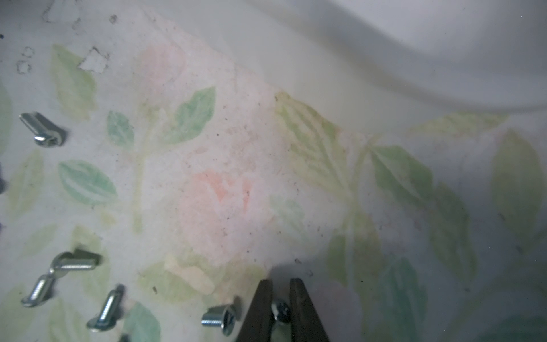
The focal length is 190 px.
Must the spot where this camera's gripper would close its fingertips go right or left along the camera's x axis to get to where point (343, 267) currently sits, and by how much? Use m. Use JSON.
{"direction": "right", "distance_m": 0.035}

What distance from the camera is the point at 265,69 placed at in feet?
0.348

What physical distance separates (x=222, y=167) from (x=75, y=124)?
3.47 inches

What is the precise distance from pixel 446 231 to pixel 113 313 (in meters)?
0.177

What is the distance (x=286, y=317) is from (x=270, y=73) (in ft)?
0.393

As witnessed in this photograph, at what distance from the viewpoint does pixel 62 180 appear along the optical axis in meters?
0.108

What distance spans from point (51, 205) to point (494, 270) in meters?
0.237

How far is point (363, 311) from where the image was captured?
9.8 centimetres

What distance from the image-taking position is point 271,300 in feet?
0.297

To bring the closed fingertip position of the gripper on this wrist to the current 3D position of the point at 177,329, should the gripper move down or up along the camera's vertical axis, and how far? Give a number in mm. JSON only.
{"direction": "down", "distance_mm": 25}

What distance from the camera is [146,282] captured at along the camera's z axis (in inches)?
4.07

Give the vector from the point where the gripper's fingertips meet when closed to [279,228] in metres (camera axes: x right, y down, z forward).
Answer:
(0.002, -0.025, 0.006)

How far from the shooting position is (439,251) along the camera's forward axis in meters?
0.097

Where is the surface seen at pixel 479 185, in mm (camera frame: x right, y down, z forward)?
(105, 4, 98)

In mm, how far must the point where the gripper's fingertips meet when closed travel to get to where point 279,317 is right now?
16

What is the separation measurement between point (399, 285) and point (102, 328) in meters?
0.150

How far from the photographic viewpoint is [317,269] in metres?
0.100

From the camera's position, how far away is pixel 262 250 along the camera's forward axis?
0.333 ft

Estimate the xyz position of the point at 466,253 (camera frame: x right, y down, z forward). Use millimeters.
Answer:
(97, 36, 97)

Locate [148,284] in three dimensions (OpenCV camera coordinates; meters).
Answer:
(-0.068, 0.054, 0.103)

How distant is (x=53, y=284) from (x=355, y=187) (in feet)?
0.559

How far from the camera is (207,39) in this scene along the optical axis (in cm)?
10.8
